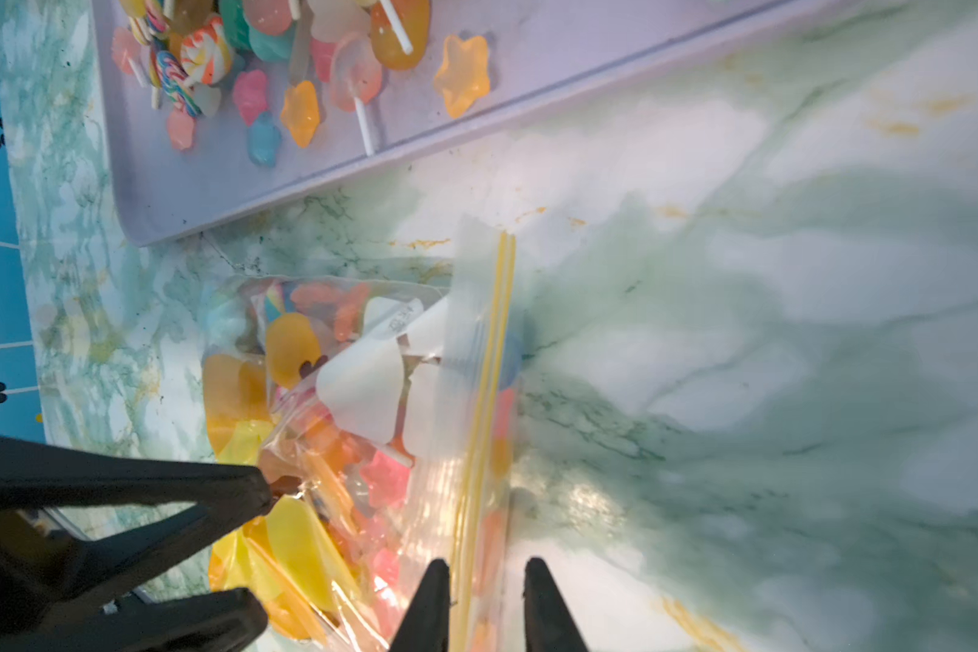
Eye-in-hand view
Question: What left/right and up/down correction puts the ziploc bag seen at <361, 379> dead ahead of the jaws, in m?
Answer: left: 0.039 m and up: 0.019 m

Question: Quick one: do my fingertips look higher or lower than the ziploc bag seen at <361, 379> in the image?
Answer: lower

